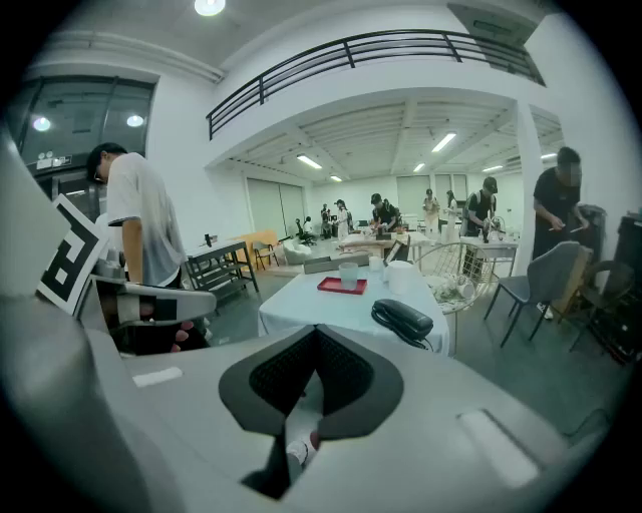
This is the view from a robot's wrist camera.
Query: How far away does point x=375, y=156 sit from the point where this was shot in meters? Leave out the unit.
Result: 3.74
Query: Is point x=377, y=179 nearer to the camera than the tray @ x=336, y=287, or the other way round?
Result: tray @ x=336, y=287
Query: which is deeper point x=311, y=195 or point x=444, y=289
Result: point x=311, y=195
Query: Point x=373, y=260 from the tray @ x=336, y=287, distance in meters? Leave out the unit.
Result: 0.24
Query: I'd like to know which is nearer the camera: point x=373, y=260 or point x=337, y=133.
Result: point x=373, y=260
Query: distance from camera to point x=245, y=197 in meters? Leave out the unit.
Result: 3.63
